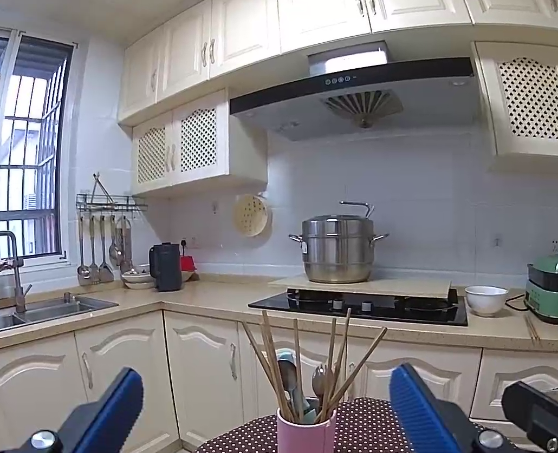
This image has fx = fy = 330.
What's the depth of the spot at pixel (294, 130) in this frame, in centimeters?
153.1 cm

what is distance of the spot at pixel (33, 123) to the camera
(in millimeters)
1457 mm

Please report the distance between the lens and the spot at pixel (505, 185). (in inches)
45.6 in

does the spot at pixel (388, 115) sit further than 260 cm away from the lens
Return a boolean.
false

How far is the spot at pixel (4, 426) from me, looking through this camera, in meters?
0.637 m

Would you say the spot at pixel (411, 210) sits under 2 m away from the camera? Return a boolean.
true

